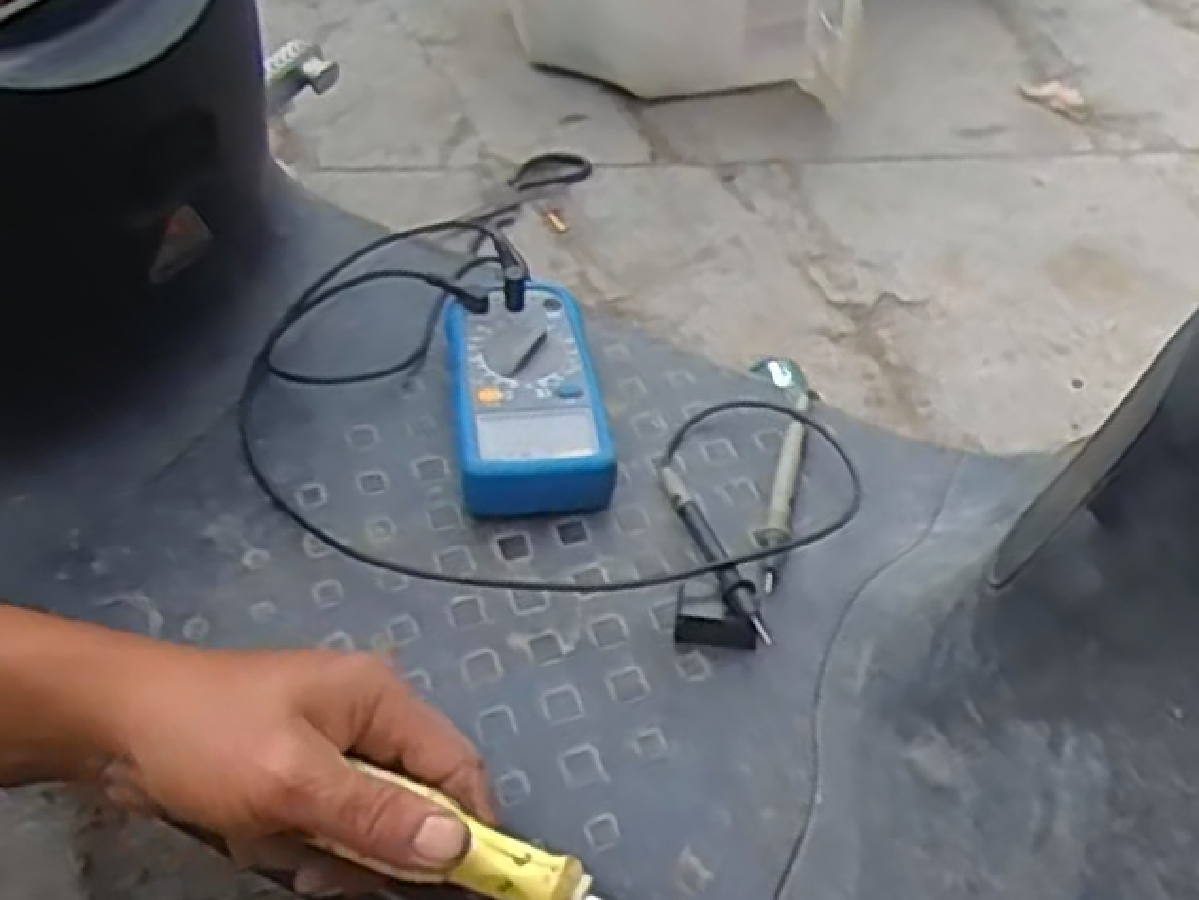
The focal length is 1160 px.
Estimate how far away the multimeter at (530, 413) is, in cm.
56.8
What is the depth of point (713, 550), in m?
0.505
